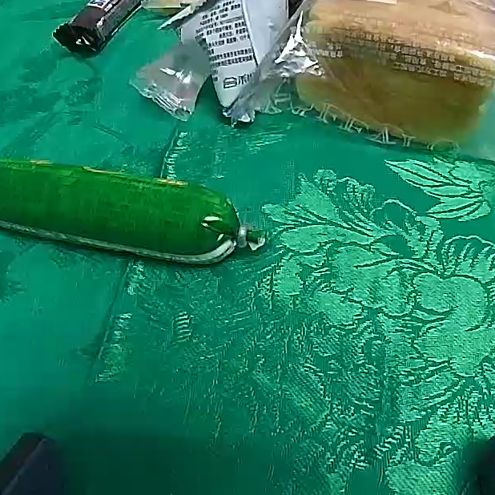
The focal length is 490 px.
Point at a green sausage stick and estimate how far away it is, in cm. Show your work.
Position in the image: (110, 211)
Endpoints: (110, 251), (122, 172)
Size in the image = sqrt((122 - 110)^2 + (251 - 172)^2) = 80 px
Actual size ≈ 2.3 cm
Distance from the camera = focal length * actual size / size in the image = 490 * 2.3 / 80 = 14.1 cm
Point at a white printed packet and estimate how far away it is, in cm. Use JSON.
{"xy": [238, 42], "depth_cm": 15.9}
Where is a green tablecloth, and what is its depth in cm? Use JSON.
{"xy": [422, 306], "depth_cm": 13.3}
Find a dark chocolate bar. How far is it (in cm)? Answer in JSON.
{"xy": [110, 10], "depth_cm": 22.0}
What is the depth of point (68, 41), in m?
0.210
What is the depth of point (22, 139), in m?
0.180
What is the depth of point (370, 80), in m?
0.153
